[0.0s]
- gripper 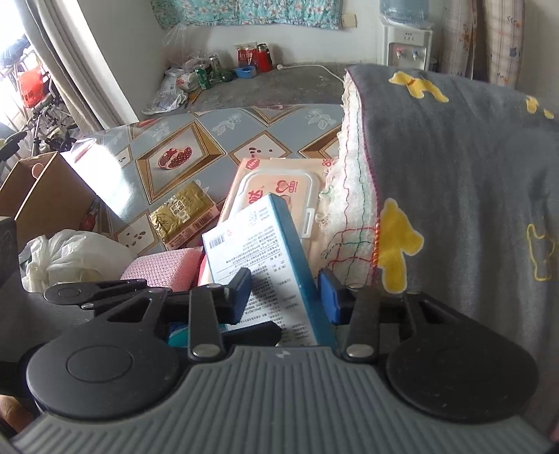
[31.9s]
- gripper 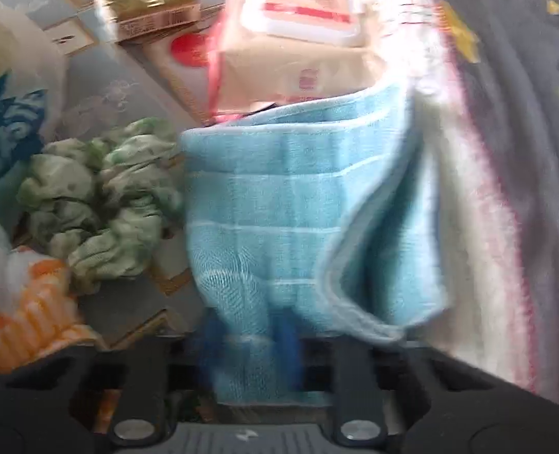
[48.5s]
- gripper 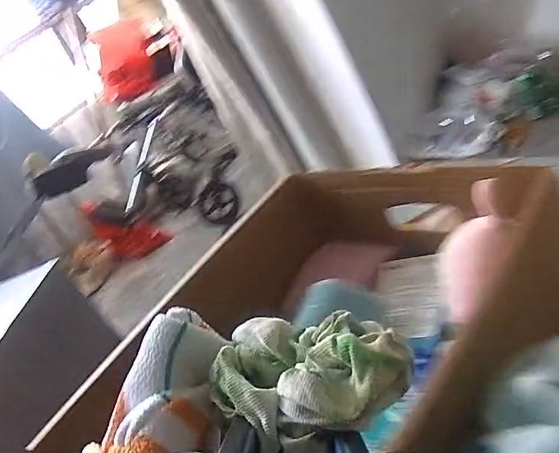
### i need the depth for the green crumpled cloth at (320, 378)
122 mm

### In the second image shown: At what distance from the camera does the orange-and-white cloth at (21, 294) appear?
125 mm

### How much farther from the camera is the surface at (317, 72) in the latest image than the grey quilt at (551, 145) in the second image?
1479 mm

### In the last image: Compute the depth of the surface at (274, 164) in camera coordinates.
1895 mm

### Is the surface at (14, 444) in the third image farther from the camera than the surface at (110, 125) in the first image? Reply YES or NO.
NO

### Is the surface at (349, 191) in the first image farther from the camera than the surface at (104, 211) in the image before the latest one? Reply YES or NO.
YES

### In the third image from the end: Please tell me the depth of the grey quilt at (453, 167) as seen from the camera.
211 mm

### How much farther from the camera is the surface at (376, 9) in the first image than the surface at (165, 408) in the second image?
1011 mm

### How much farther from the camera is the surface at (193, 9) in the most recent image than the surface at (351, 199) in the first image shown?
1418 mm

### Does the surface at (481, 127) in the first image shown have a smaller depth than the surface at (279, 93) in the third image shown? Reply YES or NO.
YES

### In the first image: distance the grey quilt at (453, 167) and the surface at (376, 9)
1449 mm

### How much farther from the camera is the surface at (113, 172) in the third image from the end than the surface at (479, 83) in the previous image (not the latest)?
219 mm

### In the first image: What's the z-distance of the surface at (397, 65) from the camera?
1138 mm

